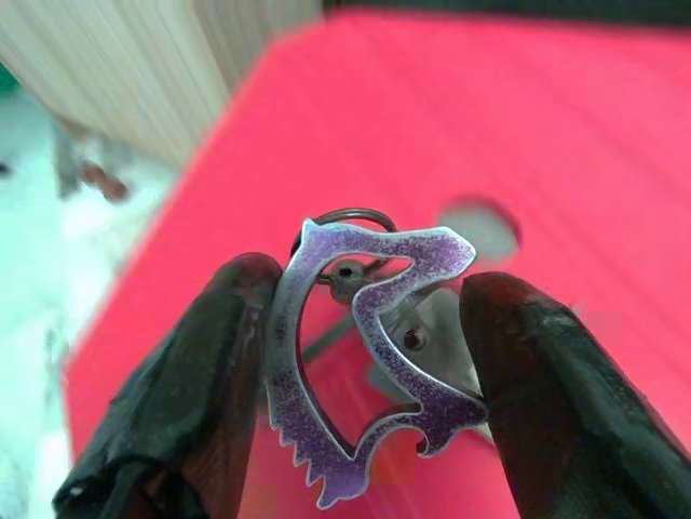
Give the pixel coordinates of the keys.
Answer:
(374, 357)

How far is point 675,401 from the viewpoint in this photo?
4.68 inches

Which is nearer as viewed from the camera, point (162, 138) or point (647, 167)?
point (647, 167)

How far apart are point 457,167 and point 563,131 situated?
1.77 inches

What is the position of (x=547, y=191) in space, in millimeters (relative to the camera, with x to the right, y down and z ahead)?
(75, -22, 160)

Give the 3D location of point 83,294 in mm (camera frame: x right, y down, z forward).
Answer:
(-439, 74, 739)

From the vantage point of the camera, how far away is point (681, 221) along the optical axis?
0.480 ft

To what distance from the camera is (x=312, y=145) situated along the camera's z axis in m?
0.191

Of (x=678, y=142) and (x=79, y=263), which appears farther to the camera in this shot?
(x=79, y=263)

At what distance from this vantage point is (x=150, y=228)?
18.2 cm

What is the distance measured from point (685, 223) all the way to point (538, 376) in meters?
0.120

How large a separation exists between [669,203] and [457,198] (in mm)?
71

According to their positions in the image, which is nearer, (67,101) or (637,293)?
(637,293)

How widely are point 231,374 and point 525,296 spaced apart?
2.02 inches

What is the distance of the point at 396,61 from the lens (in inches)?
8.36

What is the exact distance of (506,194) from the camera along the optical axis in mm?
163

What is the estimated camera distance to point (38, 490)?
59.1 cm

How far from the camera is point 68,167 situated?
2.855 feet
